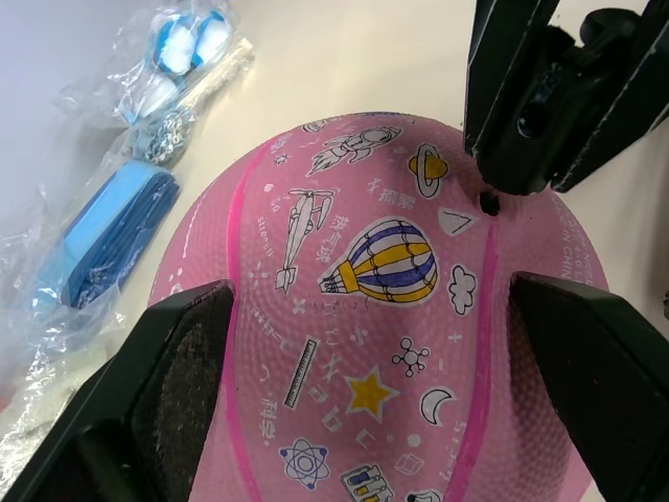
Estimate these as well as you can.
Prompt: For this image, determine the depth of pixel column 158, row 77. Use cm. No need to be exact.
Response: 57 cm

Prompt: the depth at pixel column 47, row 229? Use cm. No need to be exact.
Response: 53 cm

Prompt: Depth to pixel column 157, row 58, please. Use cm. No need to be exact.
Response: 56 cm

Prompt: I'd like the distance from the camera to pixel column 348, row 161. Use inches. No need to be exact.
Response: 4 in

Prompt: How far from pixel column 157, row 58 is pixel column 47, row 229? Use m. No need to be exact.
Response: 0.27 m

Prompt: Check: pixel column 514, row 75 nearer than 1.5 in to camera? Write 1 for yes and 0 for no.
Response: 0

